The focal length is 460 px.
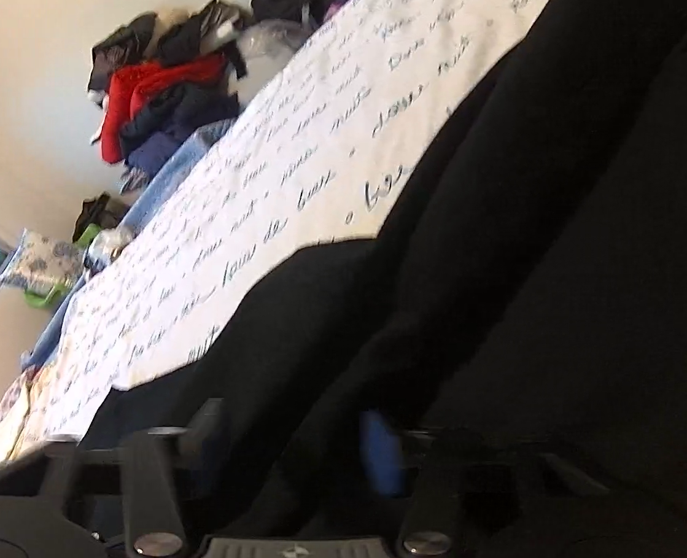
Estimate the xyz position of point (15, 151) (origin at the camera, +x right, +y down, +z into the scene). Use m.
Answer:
(-2.202, -0.915, 2.479)

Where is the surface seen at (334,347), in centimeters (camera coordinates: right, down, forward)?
(-0.3, 2.3, 15.6)

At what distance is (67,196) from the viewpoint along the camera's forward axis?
2.783 meters

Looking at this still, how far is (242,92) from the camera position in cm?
188.3

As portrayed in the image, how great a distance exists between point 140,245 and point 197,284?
43.5 centimetres

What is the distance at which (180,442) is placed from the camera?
0.087 meters

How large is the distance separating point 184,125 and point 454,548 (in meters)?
1.943

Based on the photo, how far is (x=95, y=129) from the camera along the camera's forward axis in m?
2.488

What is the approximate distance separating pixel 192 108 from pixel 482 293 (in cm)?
187.9

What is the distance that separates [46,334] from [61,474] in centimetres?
182.4

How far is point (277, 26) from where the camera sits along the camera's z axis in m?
1.833

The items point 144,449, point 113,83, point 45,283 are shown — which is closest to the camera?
point 144,449

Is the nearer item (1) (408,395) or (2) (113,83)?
(1) (408,395)

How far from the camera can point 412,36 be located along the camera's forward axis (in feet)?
1.081

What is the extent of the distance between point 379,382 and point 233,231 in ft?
0.919

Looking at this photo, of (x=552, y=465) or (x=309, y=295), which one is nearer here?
(x=552, y=465)

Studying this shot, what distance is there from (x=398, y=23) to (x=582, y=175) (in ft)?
1.023

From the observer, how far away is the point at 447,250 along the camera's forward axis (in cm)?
14.8

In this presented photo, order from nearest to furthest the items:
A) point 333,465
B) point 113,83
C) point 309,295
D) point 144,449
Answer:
point 144,449 → point 333,465 → point 309,295 → point 113,83

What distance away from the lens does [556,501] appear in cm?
6.4

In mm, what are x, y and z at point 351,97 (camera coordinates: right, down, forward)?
(9, -148, 356)

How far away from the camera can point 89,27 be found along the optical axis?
204.6 centimetres
